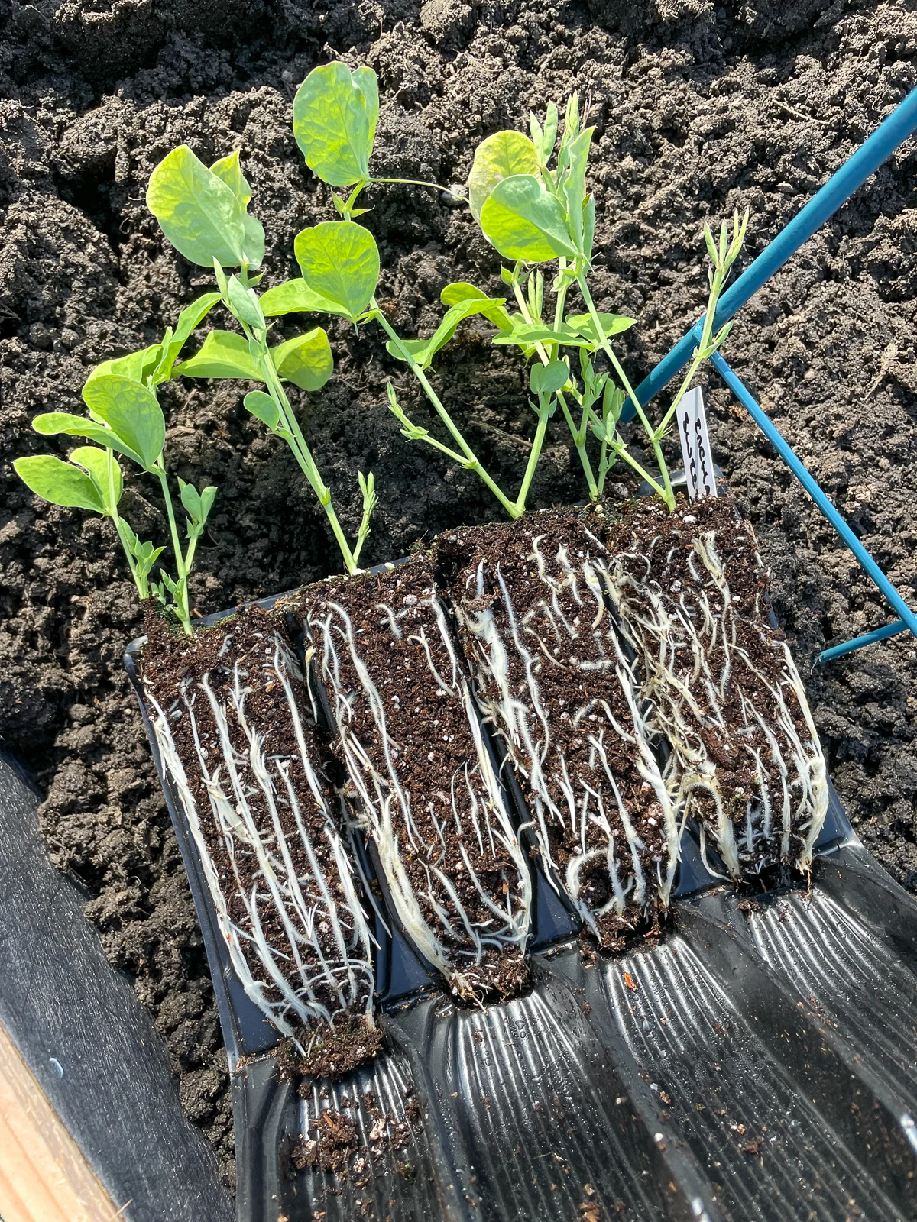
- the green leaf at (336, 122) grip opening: 2 cm.
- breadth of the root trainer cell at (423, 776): 4 cm.
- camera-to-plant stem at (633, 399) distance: 26 cm.
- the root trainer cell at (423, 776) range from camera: 25 cm.
